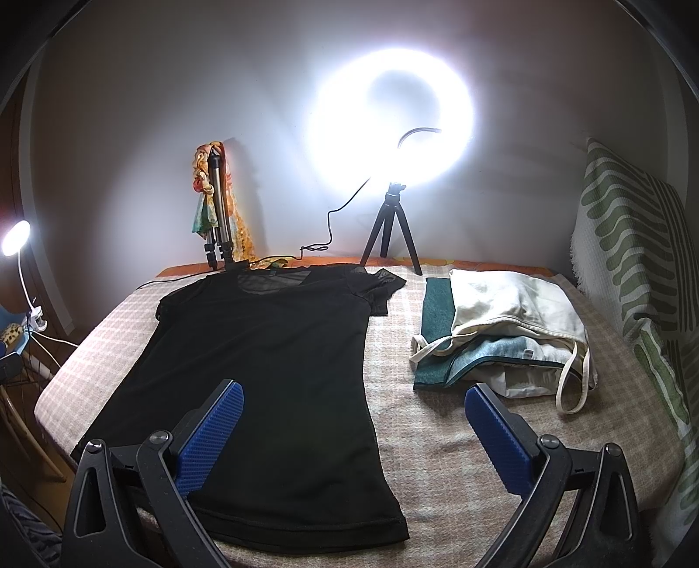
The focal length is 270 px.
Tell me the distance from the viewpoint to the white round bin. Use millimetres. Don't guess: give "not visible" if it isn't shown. not visible
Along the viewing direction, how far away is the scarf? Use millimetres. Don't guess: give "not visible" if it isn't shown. 561 millimetres
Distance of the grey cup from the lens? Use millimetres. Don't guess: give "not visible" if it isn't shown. not visible
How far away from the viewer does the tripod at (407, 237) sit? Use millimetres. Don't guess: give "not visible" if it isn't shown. 546 millimetres
